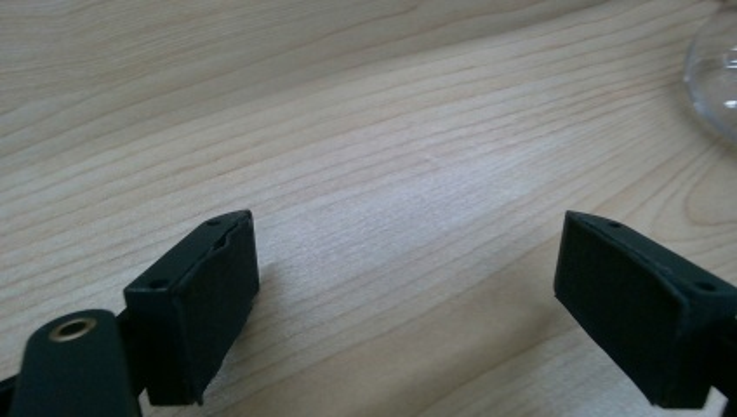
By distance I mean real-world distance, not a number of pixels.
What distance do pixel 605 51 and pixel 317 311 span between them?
15.9cm

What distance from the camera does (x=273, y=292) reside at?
102 mm

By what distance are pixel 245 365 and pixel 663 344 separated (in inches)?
3.40

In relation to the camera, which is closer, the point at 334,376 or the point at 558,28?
the point at 334,376

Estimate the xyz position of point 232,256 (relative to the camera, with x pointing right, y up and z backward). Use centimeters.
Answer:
(-2.8, -1.0, -7.8)

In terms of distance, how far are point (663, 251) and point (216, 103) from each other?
134 millimetres

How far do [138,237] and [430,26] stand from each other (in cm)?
13.7

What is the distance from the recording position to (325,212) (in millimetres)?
115

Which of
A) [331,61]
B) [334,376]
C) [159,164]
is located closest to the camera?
[334,376]

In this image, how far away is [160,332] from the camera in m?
0.06

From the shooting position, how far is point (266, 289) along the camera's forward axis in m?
0.10

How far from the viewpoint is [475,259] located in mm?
109

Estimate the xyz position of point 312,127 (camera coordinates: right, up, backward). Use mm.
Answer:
(-19, 28, -131)

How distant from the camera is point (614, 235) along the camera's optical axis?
0.07 metres

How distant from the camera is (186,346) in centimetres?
6.2

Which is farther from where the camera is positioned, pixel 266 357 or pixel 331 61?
pixel 331 61

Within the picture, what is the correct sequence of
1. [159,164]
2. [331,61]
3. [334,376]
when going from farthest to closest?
[331,61]
[159,164]
[334,376]

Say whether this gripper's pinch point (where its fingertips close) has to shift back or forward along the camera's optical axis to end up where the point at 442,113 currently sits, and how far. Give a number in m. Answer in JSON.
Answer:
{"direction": "forward", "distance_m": 0.024}

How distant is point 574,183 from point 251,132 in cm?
11.0

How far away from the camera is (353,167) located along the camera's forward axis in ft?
0.40

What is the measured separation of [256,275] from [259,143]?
4.8 centimetres

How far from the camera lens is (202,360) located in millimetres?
67

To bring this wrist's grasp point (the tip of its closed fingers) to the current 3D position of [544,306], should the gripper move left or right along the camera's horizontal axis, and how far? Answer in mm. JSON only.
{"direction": "right", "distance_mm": 38}

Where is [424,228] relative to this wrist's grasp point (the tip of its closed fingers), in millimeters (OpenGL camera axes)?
(7, 0, -1)

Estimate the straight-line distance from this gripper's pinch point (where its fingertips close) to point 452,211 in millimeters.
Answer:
17

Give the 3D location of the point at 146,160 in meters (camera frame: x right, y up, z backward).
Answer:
(-0.071, 0.015, -0.121)

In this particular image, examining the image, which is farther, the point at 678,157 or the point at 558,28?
the point at 558,28
